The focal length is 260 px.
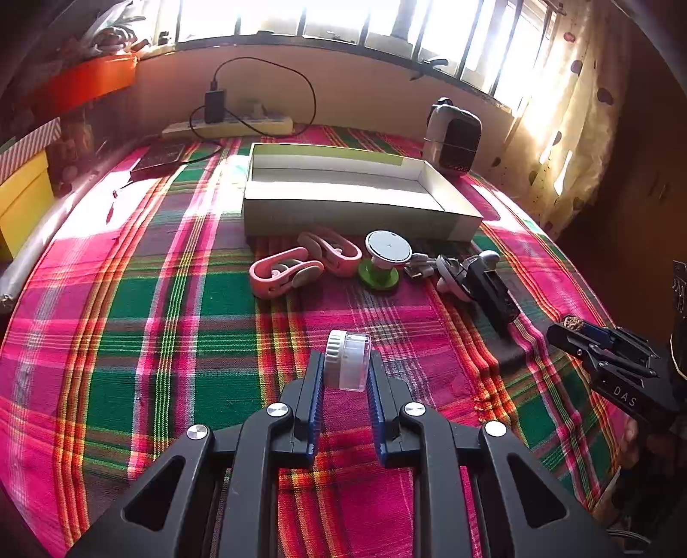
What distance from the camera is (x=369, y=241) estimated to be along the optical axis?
0.182 metres

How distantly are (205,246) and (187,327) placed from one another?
79 mm

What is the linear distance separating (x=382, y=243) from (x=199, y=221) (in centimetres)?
16.7

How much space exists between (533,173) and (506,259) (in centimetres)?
63.2

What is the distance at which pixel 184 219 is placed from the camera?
0.698 feet

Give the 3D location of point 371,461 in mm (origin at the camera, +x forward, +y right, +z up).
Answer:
(113, 14, -86)

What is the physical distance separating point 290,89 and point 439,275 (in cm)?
53.0

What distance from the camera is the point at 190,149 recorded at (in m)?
0.338

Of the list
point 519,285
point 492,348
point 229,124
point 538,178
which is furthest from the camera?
point 538,178

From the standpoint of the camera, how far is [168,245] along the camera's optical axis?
0.187 metres

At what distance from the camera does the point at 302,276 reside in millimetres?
174

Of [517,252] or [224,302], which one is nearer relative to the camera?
[224,302]

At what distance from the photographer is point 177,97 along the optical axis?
374mm

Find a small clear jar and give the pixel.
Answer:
[348, 359]

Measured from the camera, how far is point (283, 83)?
436 millimetres

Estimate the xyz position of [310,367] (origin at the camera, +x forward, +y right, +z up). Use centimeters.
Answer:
(10.5, -1.4, -3.1)

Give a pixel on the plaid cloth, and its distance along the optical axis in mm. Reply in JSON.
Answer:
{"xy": [129, 301], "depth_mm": 143}

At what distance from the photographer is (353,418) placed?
129 millimetres

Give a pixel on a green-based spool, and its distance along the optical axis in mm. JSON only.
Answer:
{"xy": [382, 262], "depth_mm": 178}

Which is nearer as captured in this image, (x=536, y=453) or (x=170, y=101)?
(x=536, y=453)
